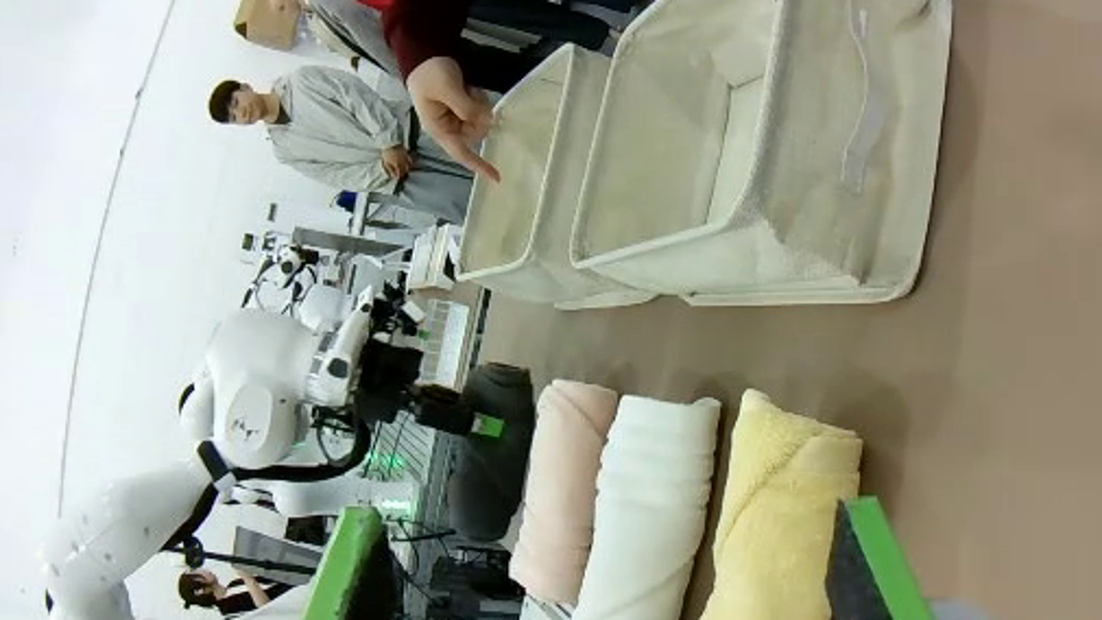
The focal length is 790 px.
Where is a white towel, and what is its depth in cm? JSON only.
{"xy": [660, 452], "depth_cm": 57.3}
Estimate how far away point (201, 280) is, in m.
4.683
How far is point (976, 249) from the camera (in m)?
0.418
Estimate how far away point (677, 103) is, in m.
0.687
